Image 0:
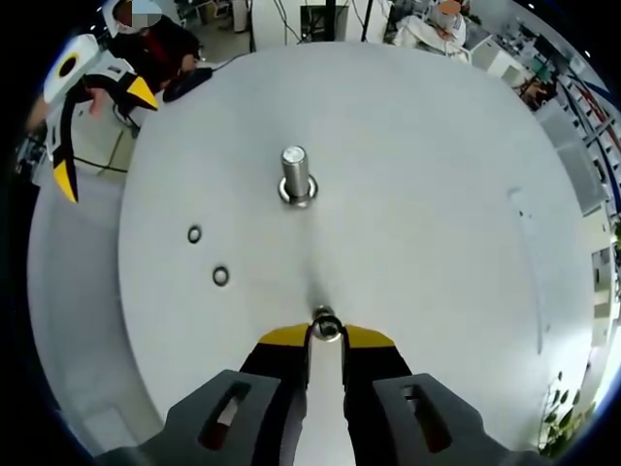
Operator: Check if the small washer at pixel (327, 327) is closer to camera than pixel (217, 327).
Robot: yes
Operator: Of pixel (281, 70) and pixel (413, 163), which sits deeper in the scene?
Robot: pixel (281, 70)
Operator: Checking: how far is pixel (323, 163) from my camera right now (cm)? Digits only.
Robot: 21.1
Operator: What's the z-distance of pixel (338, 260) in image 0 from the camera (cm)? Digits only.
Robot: 18.4
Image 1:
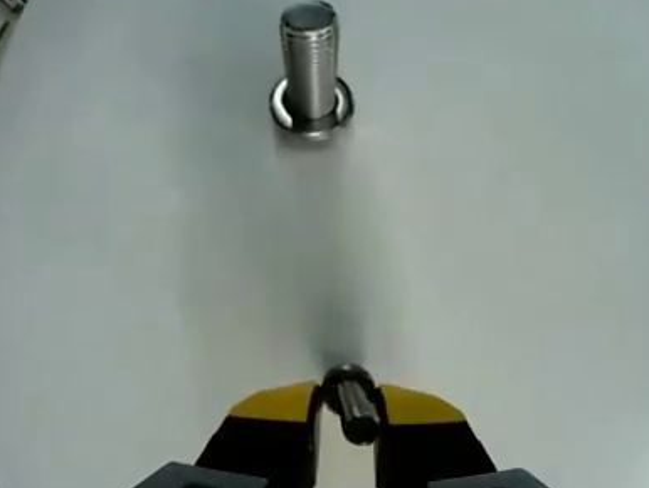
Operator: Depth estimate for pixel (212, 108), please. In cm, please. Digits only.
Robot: 16.4
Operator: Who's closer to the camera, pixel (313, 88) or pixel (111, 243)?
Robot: pixel (313, 88)
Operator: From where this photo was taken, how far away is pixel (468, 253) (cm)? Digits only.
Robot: 14.8
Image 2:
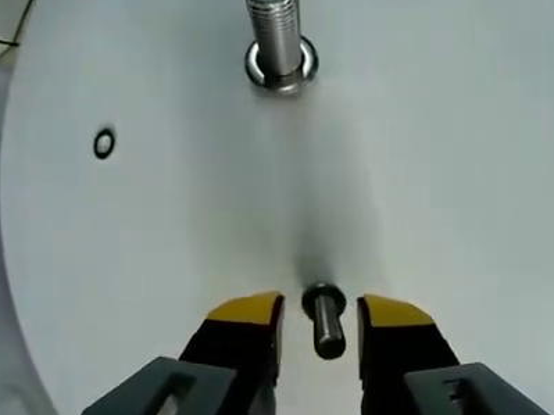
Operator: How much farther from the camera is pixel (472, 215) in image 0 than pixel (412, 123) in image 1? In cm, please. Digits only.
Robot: 3.8
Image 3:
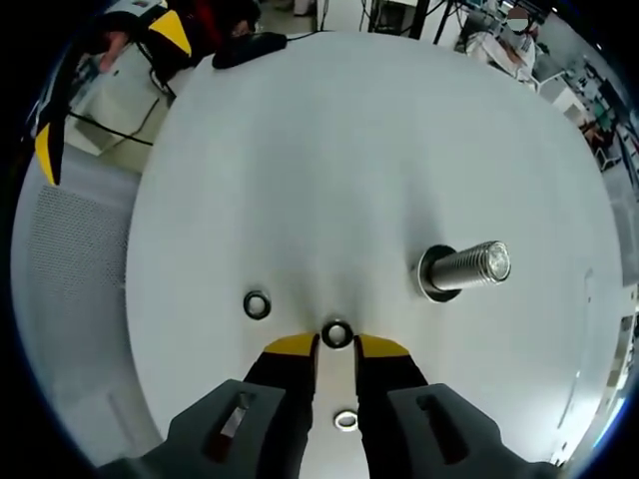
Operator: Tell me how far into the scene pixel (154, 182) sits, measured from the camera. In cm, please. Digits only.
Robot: 15.2
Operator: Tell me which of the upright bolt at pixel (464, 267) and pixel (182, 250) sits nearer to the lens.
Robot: upright bolt at pixel (464, 267)
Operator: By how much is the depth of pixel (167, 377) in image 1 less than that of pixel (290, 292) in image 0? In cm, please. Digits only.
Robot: 3.9
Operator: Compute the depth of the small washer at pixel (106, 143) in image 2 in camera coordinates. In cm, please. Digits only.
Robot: 15.9
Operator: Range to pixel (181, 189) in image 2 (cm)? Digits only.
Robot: 15.1
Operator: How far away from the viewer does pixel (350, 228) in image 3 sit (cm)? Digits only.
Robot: 13.9
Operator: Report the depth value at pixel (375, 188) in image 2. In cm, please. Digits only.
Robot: 14.0
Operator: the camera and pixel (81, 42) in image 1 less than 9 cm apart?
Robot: no
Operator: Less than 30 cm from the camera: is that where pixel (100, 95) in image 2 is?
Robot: yes
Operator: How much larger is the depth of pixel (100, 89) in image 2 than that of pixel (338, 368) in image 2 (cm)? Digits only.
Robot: 2.6
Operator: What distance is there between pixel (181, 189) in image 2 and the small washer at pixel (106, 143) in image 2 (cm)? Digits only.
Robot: 6.3
